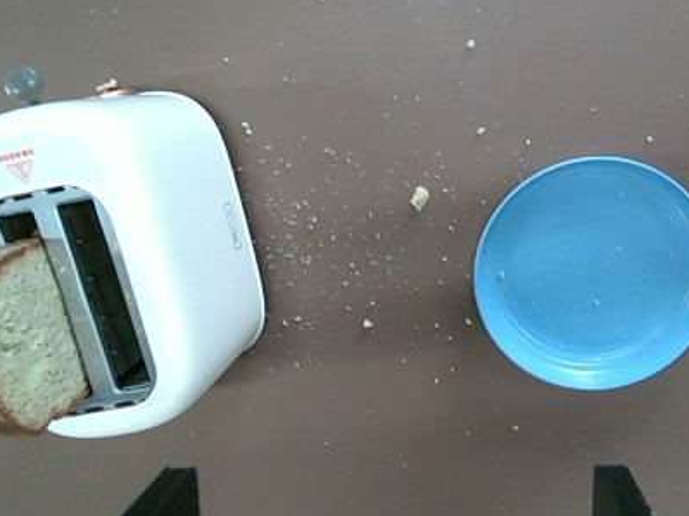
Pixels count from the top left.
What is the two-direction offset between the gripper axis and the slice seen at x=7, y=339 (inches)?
9.4 in to the left / 0.8 in down
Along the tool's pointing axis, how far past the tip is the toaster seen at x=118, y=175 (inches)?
approx. 9.9 in
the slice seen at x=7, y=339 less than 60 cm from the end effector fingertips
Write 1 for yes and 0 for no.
1
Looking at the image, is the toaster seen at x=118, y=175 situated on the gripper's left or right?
left
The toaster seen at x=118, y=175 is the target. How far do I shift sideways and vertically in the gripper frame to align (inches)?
7.4 in to the left / 2.8 in up
